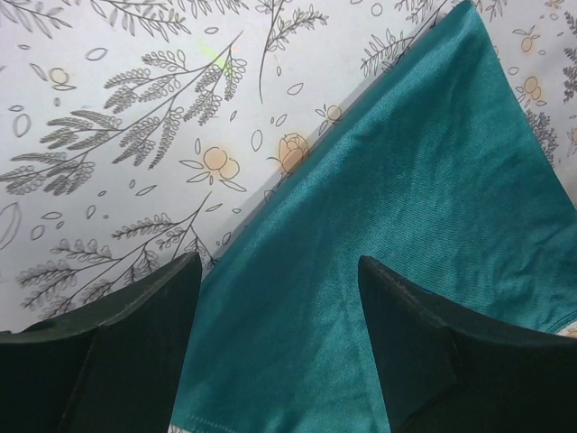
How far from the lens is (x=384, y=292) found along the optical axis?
0.110 metres

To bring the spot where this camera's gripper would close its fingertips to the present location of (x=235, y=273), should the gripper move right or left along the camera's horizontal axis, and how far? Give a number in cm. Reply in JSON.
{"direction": "left", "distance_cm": 2.0}

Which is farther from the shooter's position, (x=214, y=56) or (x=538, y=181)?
(x=538, y=181)

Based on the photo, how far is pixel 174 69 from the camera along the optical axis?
14.8 centimetres

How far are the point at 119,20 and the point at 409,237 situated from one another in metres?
0.177

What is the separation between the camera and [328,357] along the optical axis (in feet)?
0.657

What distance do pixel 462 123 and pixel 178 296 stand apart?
173 millimetres

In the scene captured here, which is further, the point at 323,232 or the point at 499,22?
the point at 499,22

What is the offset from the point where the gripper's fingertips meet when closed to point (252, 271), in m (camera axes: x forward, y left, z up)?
(0.018, 0.012, -0.007)

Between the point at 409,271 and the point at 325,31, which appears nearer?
the point at 325,31

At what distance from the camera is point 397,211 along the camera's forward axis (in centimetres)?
19.5

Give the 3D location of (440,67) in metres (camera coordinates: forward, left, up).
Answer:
(0.176, -0.080, 0.077)

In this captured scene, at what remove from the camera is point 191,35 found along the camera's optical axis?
5.82 inches

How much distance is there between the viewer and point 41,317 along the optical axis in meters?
0.149

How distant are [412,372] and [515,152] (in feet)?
0.589

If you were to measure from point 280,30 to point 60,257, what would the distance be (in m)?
0.138

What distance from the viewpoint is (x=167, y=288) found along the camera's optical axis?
0.350 feet

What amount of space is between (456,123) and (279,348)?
0.154 meters

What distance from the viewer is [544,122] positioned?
0.229 m

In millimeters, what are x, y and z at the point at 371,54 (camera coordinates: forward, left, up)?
(178, -46, 83)

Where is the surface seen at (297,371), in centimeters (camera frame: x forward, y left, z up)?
(19.3, -0.9, -8.3)

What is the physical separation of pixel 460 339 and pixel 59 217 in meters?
0.149

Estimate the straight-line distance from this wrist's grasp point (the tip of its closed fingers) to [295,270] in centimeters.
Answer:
3.0

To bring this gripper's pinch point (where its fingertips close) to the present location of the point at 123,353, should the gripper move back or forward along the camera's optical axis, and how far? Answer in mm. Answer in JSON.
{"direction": "back", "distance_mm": 71}

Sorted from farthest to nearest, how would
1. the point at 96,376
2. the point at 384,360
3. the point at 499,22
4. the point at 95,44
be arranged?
the point at 499,22
the point at 95,44
the point at 384,360
the point at 96,376

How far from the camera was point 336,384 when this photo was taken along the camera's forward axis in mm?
207

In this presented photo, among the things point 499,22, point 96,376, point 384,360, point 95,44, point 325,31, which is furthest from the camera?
point 499,22
